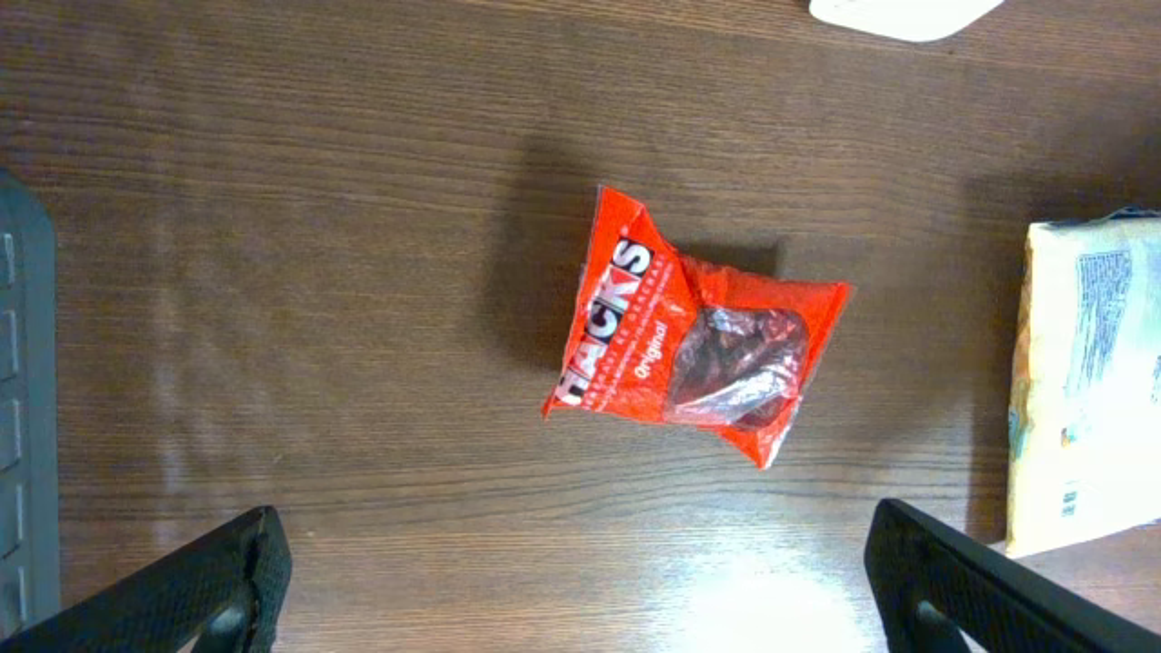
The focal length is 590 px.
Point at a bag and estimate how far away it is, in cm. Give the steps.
Pixel: (699, 336)
Edges: (576, 302), (815, 365)
Size in the image = sqrt((815 - 576)^2 + (365 - 302)^2) = 247 px
Physical size ≈ 13.4 cm
Distance = focal length * physical size / size in the image = 590 * 13.4 / 247 = 32.0 cm
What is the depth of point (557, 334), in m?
0.33
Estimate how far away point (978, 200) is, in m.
0.36
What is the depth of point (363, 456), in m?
0.32
